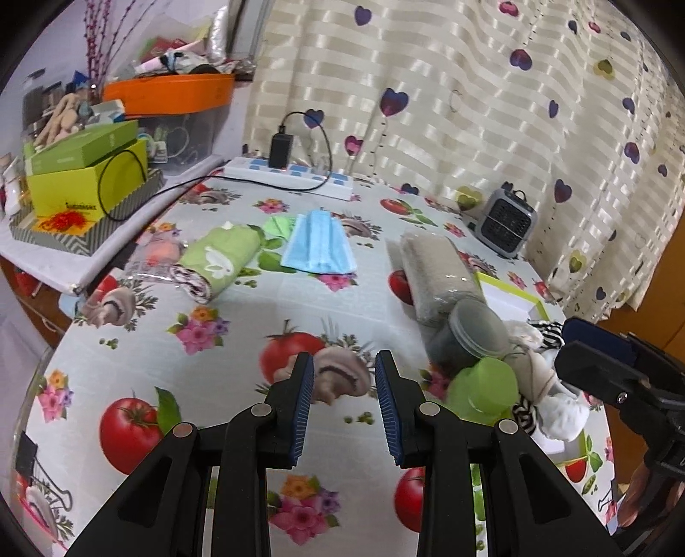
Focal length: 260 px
- How far apart are pixel (463,286) and pixel (475,346) in real space, point to point?
- roughly 74 mm
- Guess how far pixel (358,83) is from the lens.
- roughly 417 mm
- Camera-to-pixel (475,346) range?
- roughly 213 mm
- Of pixel (127,387) and pixel (463,286), which one is farther from the camera?
- pixel (463,286)
- How much distance separates the camera from pixel (397,450)?
- roughly 69 mm
- Give me the depth of pixel (224,180).
- roughly 443 mm
- Give me the depth of pixel (284,463).
- roughly 66 mm
- Using depth, how far is pixel (224,180) from pixel (127,387)?
- roughly 414 mm
